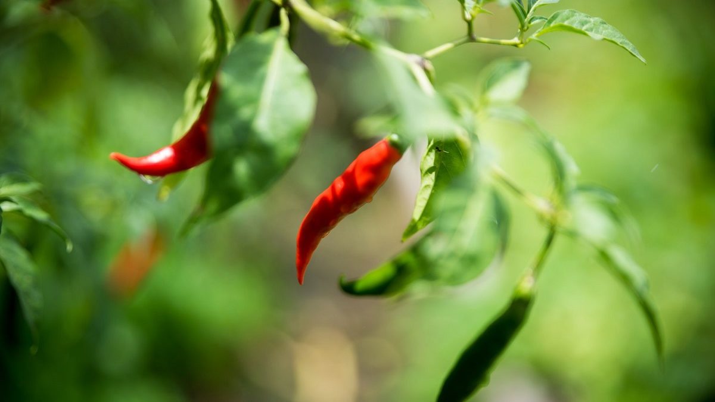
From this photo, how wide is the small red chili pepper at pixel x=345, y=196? ~0.011 meters
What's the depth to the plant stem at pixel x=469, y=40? ~0.262 meters
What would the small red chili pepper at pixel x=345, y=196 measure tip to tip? ~0.048 meters
